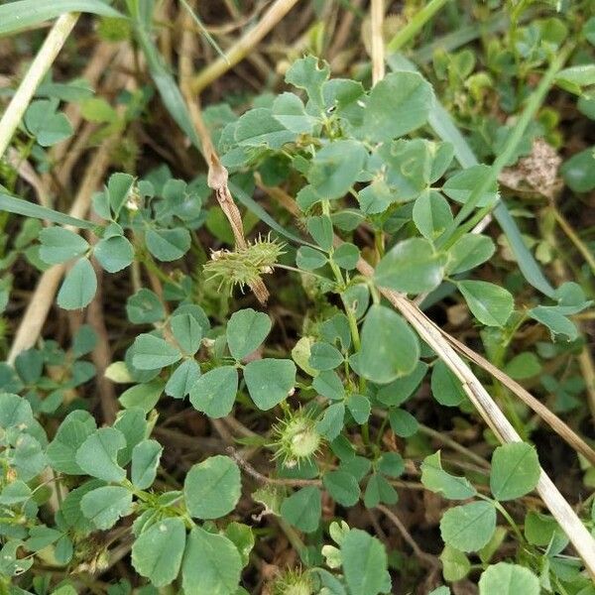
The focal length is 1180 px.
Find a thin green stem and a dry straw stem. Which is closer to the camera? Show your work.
Thin green stem: pixel (508, 147), depth ≈ 19.2 cm
Dry straw stem: pixel (58, 273), depth ≈ 25.5 cm
Depths: 19.2 < 25.5
Closer: thin green stem
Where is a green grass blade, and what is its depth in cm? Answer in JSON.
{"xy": [467, 162], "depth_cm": 23.9}
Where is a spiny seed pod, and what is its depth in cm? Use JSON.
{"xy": [244, 263], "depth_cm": 20.8}
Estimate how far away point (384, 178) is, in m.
0.19
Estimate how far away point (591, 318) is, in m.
0.24
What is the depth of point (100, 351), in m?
0.26
